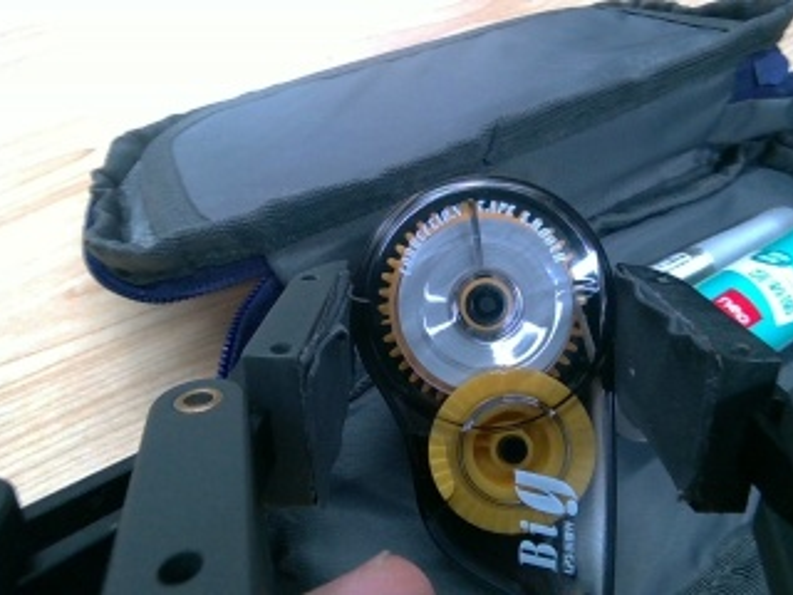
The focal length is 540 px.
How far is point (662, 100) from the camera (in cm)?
15.4
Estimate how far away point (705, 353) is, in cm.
7.2
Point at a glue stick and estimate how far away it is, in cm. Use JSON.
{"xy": [781, 291], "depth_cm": 13.3}
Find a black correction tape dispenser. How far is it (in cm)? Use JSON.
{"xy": [481, 321], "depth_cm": 9.5}
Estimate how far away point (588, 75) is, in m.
0.150
